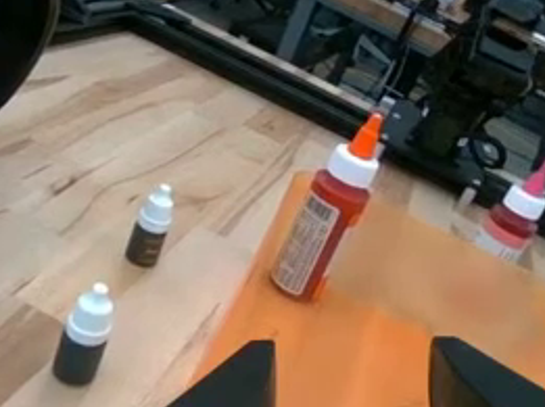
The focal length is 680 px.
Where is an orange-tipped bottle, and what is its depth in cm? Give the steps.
Pixel: (341, 186)
Endpoints: (290, 292), (379, 113)
Apparent size = sqrt((379 - 290)^2 + (292 - 113)^2) = 200 px
Actual size: about 12.1 cm
Depth = focal length * actual size / apparent size = 680 * 12.1 / 200 = 41.1 cm
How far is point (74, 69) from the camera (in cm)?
60.1
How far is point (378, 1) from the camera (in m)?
2.163
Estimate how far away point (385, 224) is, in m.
0.438
